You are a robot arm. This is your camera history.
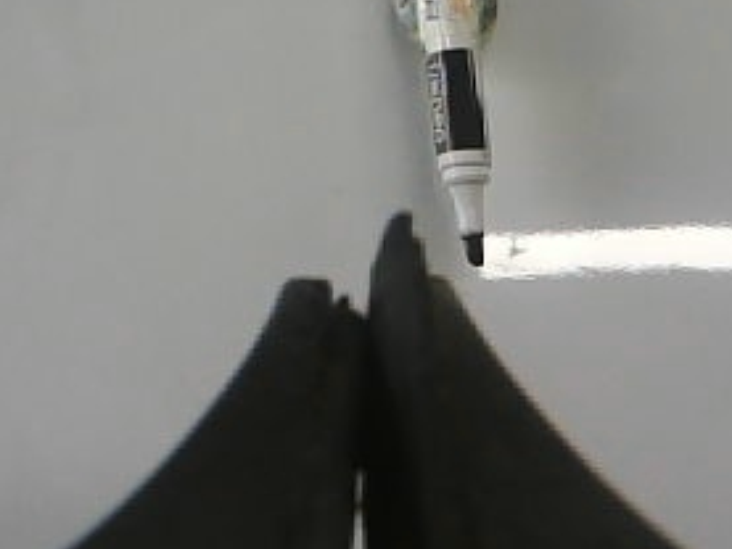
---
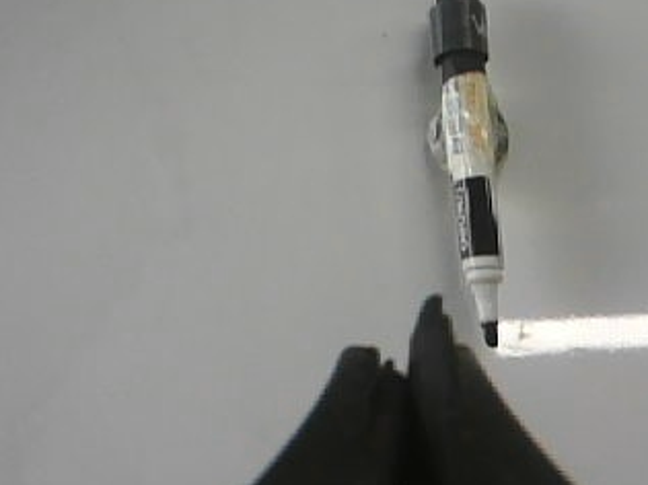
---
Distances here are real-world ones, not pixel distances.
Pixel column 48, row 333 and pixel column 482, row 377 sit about 11.2 inches from each other.
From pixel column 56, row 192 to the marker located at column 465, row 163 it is 6.0 inches.
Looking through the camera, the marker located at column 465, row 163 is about 13.6 inches away.
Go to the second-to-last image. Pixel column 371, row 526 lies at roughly 4.5 inches from the camera.
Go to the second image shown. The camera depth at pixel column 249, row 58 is 15.2 inches.
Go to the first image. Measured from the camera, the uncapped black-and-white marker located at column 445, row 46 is 13.4 inches away.
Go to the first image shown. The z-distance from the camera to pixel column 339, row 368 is 4.3 inches.
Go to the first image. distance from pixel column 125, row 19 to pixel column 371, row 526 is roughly 11.1 inches
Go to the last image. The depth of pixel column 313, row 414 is 4.3 inches.
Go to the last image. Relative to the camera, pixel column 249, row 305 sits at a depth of 14.5 inches.
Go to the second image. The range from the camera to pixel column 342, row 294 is 14.4 inches.
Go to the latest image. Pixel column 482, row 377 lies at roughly 4.5 inches from the camera.
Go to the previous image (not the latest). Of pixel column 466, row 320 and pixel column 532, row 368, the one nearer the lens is pixel column 466, row 320.
